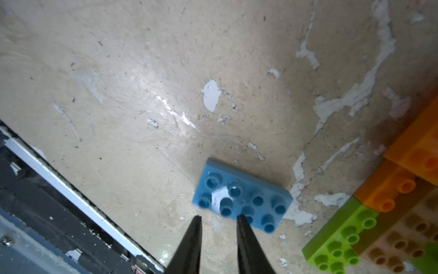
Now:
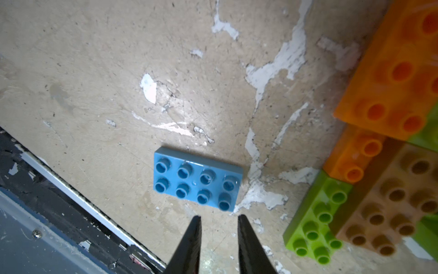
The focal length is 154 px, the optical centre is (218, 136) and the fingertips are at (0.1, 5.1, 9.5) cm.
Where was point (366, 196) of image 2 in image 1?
[394, 225]
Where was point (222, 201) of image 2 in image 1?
[269, 223]
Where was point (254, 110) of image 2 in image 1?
[312, 137]
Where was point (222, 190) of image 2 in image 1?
[269, 211]
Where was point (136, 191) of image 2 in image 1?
[161, 199]
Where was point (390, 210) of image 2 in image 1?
[411, 238]
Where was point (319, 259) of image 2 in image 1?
[336, 273]
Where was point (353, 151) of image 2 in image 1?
[390, 186]
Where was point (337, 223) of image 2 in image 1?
[363, 244]
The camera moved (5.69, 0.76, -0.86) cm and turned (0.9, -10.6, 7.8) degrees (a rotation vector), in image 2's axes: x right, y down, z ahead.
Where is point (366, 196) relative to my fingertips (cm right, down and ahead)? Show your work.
In image 1: (394, 225)
Lens distortion: small
Without the rotation = (394, 225) rotated by (-0.9, 10.6, -7.8) degrees = (497, 221)
Disparity in x = 497 - 366 = 131 px
Pixels from centre = 497 - 218 = 279 px
Depth = (focal length · move right - pixels from centre · move ahead) / disparity = (154 · 5.69 - 279 · (-0.86)) / 131 = (876.26 - (-239.94)) / 131 = 1116.2 / 131 = 8.5 cm
Right of the camera ≈ 8.3 cm
Down from the camera ≈ 3.1 cm
From the fingertips = (right, down, depth) - fingertips = (8.3, 3.1, 8.5) - (0.1, 5.1, 9.5) = (8.2, -2.0, -1.0) cm
Is that point where the fingertips would close? no
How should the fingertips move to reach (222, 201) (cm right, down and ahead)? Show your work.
In image 1: (269, 223)
Lens distortion: small
Without the rotation = (269, 223) rotated by (-0.9, 10.6, -7.8) degrees = (317, 224)
Disparity in x = 317 - 222 = 95 px
Pixels from centre = 317 - 218 = 99 px
Depth = (focal length · move right - pixels from centre · move ahead) / disparity = (154 · 5.69 - 99 · (-0.86)) / 95 = (876.26 - (-85.14)) / 95 = 961.4 / 95 = 10.1 cm
Right of the camera ≈ 0.3 cm
Down from the camera ≈ 4.0 cm
From the fingertips = (right, down, depth) - fingertips = (0.3, 4.0, 10.1) - (0.1, 5.1, 9.5) = (0.2, -1.1, 0.6) cm
Is that point where the fingertips would close? maybe
